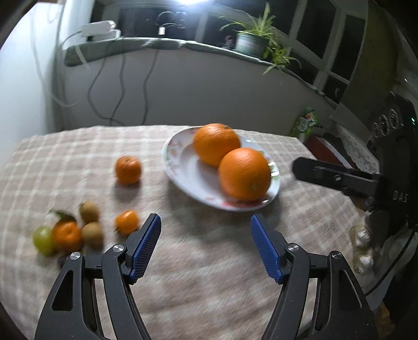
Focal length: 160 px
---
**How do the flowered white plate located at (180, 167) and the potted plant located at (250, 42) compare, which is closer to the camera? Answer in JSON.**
{"estimate": "flowered white plate"}

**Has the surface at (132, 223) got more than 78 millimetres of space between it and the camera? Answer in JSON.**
{"estimate": true}

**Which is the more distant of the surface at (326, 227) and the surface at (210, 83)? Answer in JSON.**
{"estimate": "surface at (210, 83)"}

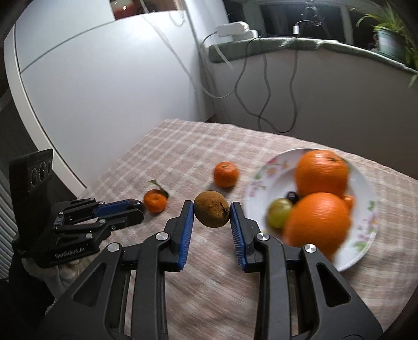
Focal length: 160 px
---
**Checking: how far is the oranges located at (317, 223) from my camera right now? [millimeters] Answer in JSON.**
{"estimate_mm": 98}

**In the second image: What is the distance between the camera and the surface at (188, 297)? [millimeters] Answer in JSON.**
{"estimate_mm": 133}

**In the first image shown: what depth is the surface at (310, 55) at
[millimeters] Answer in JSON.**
{"estimate_mm": 1137}

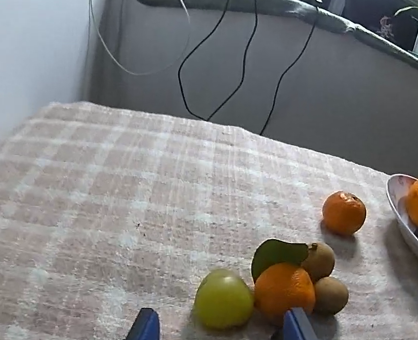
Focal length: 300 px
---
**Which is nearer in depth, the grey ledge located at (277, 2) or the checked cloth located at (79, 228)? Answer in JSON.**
{"estimate": "checked cloth"}

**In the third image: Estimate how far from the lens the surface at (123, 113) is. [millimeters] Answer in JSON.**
{"estimate_mm": 346}

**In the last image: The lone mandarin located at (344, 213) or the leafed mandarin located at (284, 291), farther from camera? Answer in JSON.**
{"estimate": "lone mandarin"}

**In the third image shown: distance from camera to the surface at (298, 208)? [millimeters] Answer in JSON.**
{"estimate_mm": 265}

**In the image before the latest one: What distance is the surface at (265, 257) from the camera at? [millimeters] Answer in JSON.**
{"estimate_mm": 64}

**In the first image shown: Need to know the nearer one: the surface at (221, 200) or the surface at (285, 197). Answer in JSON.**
{"estimate": "surface at (221, 200)"}

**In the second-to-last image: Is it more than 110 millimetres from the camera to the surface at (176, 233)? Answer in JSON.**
{"estimate": false}

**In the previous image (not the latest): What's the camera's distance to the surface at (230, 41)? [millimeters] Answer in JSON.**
{"estimate_mm": 465}

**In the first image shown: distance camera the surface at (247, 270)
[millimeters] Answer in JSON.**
{"estimate_mm": 149}

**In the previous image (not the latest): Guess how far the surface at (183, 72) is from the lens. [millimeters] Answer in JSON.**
{"estimate_mm": 536}

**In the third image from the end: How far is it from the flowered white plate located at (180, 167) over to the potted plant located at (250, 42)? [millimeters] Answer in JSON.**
{"estimate_mm": 645}

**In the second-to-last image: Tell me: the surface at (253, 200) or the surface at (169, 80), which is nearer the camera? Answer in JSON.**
{"estimate": "surface at (253, 200)"}

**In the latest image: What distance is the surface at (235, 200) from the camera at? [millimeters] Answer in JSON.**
{"estimate_mm": 254}

